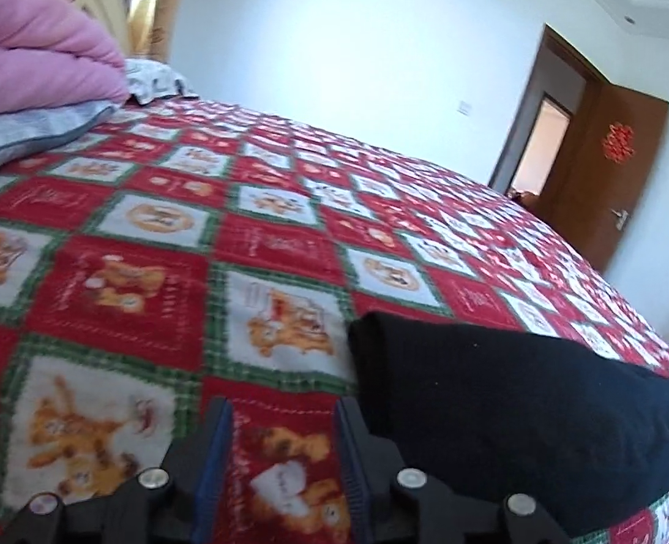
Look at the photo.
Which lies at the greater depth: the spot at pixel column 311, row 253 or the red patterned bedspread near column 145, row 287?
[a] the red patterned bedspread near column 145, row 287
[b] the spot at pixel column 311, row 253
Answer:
[b]
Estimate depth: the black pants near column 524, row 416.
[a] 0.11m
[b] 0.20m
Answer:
[b]
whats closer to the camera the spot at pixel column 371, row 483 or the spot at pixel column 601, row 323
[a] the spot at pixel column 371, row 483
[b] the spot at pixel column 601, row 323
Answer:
[a]
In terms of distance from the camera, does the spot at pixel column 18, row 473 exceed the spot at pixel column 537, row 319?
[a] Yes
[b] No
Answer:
[b]
